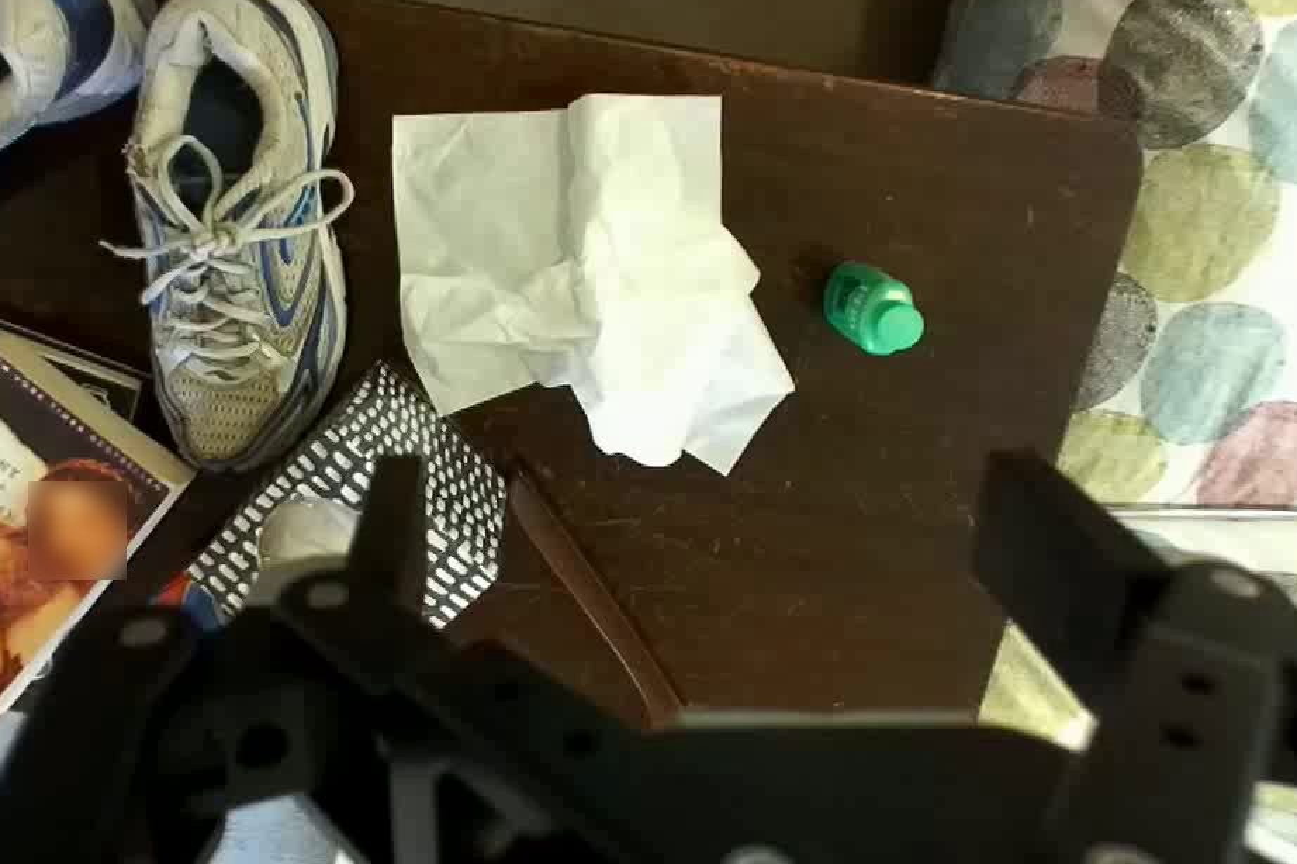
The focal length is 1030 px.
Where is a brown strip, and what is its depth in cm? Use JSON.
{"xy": [597, 602], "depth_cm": 64.4}
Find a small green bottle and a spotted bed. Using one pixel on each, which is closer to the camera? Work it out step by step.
Small green bottle: at (871, 308), depth ≈ 51.3 cm
Spotted bed: at (1223, 204), depth ≈ 91.7 cm
Comparison: 51.3 < 91.7
Closer: small green bottle
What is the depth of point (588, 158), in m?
0.549
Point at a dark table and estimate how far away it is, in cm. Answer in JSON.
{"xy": [844, 541], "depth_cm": 63.2}
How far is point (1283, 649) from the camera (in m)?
0.106
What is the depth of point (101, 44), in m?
0.527
